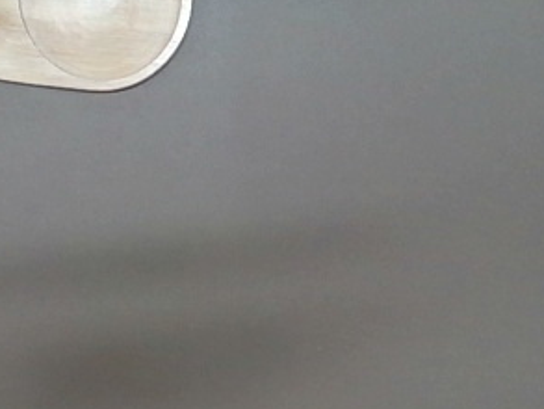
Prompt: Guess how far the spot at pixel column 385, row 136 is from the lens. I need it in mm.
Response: 587 millimetres

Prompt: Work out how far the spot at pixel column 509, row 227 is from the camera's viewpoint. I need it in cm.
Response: 61.5 centimetres

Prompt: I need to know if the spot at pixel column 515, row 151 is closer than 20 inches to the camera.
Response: nope

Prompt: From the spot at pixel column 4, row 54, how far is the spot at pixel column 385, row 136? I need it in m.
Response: 0.298 metres

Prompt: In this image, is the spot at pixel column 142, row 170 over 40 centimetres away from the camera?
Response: yep

